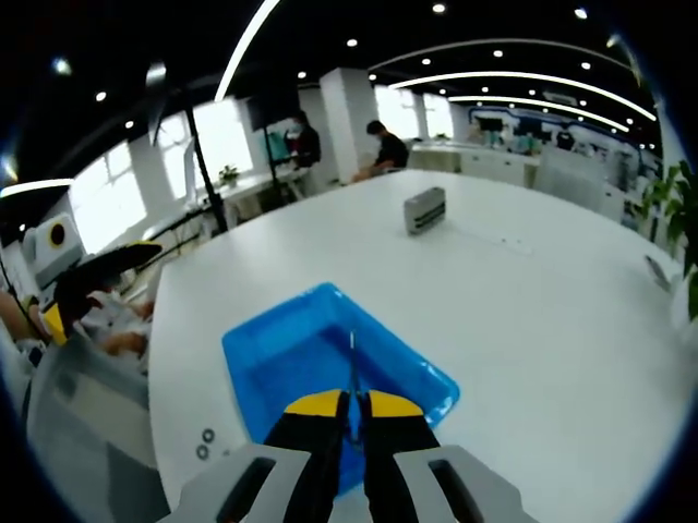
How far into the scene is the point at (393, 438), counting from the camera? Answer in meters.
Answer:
0.063 m.
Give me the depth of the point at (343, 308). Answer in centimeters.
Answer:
21.4 cm.
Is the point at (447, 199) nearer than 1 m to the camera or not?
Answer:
Yes.
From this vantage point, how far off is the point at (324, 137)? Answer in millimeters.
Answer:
3904 mm.
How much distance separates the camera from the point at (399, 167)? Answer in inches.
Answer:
90.4 in.
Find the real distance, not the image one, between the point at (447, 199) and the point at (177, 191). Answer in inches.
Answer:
160.8 in.
